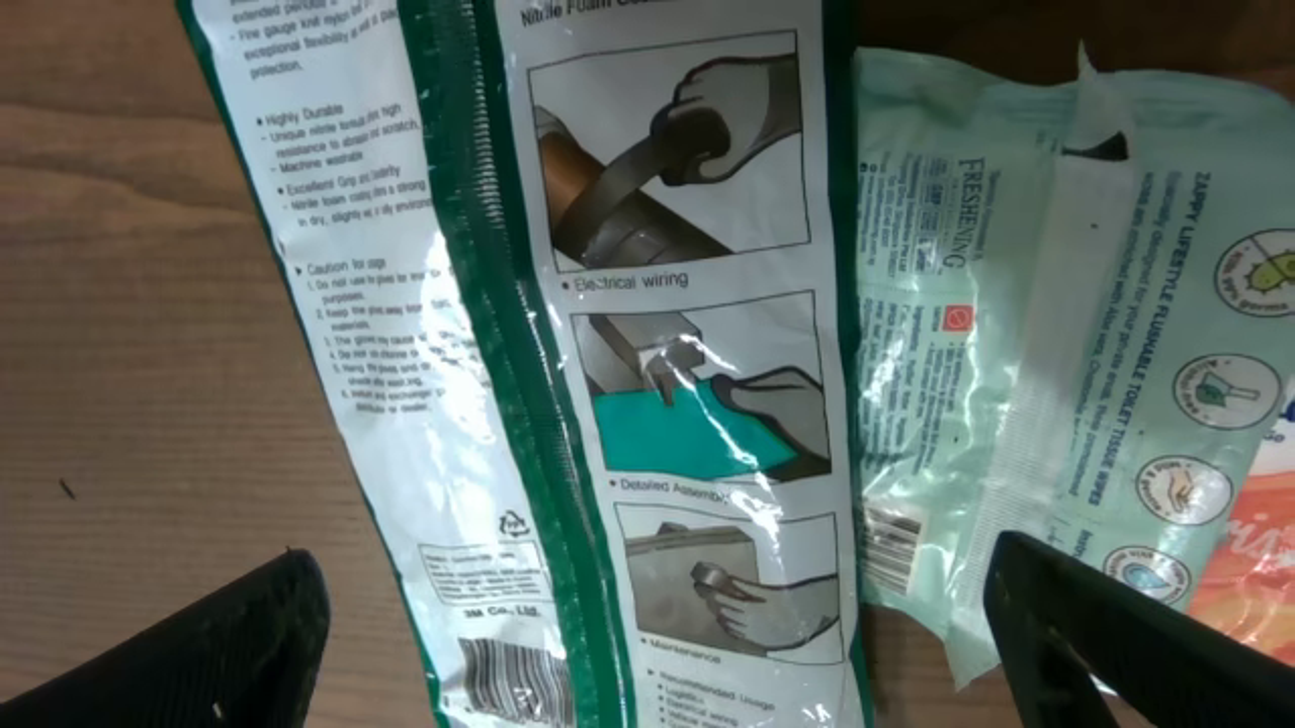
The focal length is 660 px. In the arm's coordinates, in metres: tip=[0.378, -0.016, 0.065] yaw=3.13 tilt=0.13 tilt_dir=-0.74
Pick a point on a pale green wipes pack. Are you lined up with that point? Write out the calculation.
Pale green wipes pack: pixel (1077, 360)
Going straight down, the gripper lands at: (665, 450)
Error right in the picture ≈ 0.073 m
Error up in the picture ≈ 0.027 m
Picture right, in the arm's axes = (cos(yaw), sin(yaw)) = (cos(3.13), sin(3.13)) = (-1.000, 0.012)
Picture up, in the arm's axes = (-sin(yaw), cos(yaw)) = (-0.012, -1.000)
Move = error right * picture right + error up * picture up = 0.073 * (-1.000, 0.012) + 0.027 * (-0.012, -1.000) = (-0.073, -0.026) m
Goal = tip + move = (0.378, -0.016) + (-0.073, -0.026) = (0.305, -0.042) m
Distance to move = sqrt((-0.073)^2 + (-0.026)^2) = 0.077 m
Lined up (within 0.02 m)? 0.077 >= 0.02, so no
